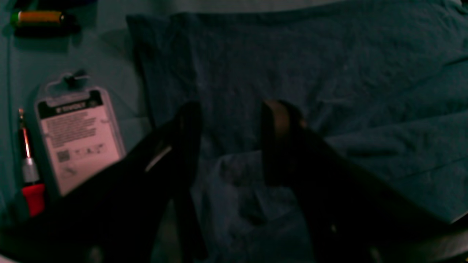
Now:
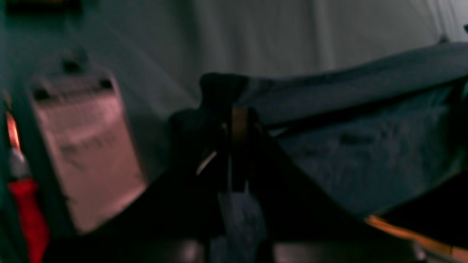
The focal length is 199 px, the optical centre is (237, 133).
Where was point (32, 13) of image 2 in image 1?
[48, 46]
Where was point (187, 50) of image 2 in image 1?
[175, 64]
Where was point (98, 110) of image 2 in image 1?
[91, 122]
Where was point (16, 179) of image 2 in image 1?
[28, 185]
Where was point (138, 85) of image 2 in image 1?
[131, 99]
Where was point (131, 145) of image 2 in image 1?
[118, 153]
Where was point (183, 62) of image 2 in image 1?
[172, 75]
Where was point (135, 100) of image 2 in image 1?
[128, 113]
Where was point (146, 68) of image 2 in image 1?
[137, 83]
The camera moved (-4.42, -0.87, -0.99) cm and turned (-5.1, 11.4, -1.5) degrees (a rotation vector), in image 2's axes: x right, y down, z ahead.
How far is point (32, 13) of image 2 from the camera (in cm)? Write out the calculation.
In image 1: (48, 46)
Lens distortion: too large to triangulate
Estimated depth: about 13.1 cm
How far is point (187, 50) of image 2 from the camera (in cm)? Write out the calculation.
In image 1: (175, 64)
Lens distortion: small
With the camera's turn undone = (175, 64) rotated by (5.1, -11.4, 1.5) degrees = (127, 34)
Disparity in x = 127 - 187 = -60 px
Pixels from centre = 127 - 237 = -110 px
Depth = (focal length * move right - pixels from centre * move ahead) / disparity = (199 * (-4.42) - (-110) * (-0.99)) / (-60) = (-879.58 - 108.9) / (-60) = -988.48 / (-60) = 16.5 cm
